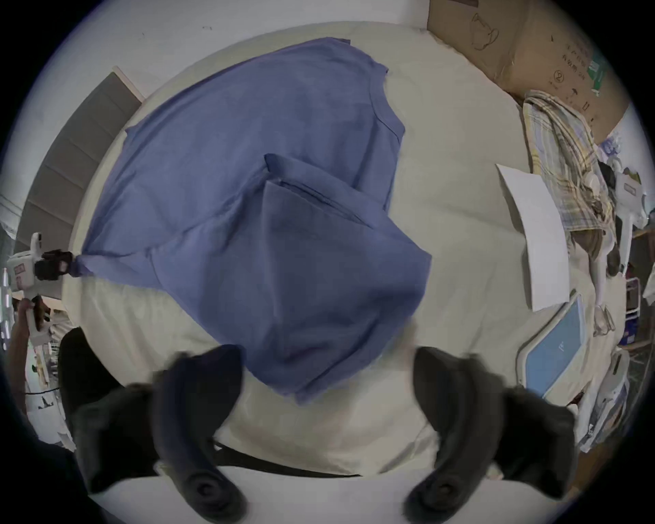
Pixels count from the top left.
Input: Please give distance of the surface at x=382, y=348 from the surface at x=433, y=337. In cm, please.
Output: Straight line: 3.8 centimeters.
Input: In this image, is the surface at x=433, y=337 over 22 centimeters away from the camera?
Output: No.
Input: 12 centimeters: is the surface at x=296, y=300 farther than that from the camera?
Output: Yes.
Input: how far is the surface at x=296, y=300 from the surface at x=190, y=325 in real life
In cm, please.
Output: Close to 10.1 centimeters.
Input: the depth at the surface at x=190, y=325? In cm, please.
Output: Looks like 13.9 centimeters.
